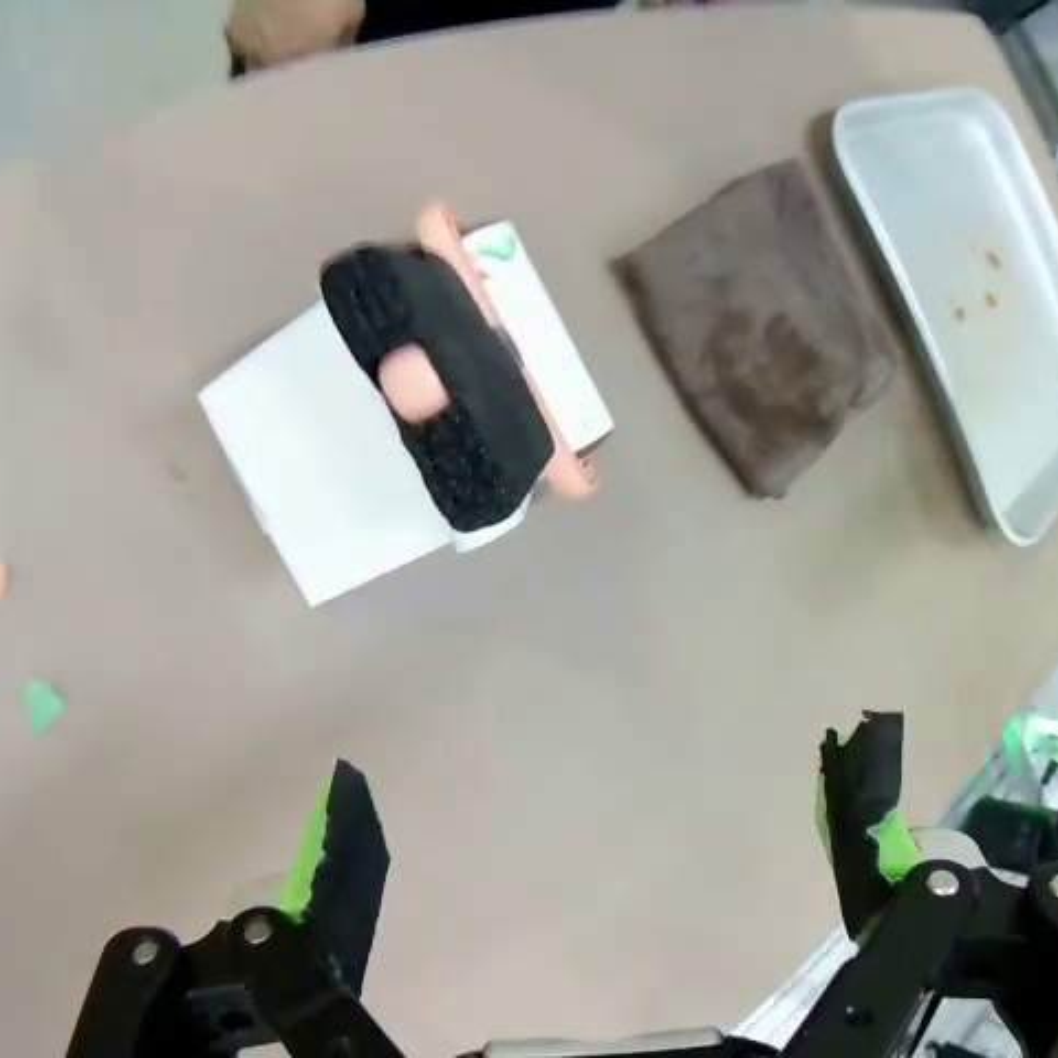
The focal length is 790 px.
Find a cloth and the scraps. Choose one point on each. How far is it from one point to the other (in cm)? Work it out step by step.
Cloth: at (765, 320), depth ≈ 44.2 cm
Scraps: at (42, 706), depth ≈ 25.8 cm
Gap across the image ≈ 37.4 cm
Depth gap = 44.2 - 25.8 = 18.4 cm
Straight-line distance = √(gap across the image² + depth gap²) = √(37.4² + 18.4²) = 41.7 cm
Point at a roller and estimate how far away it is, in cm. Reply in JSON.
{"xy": [411, 384], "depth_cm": 19.3}
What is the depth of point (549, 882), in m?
0.374
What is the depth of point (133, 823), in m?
0.275
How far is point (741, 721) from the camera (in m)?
0.440
